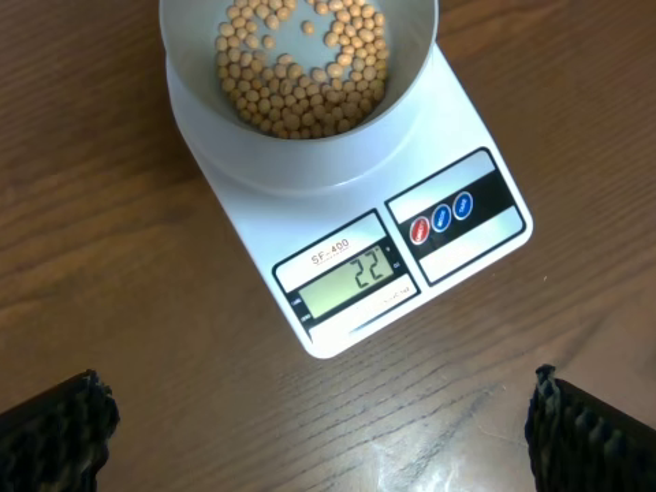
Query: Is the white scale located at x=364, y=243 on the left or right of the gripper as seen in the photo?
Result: right
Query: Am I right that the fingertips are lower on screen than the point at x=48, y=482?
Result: no
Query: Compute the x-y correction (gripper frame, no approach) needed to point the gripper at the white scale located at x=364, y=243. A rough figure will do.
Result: right 2 cm, then down 4 cm
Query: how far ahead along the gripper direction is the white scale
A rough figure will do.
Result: 15 cm
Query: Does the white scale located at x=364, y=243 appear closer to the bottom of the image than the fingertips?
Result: no
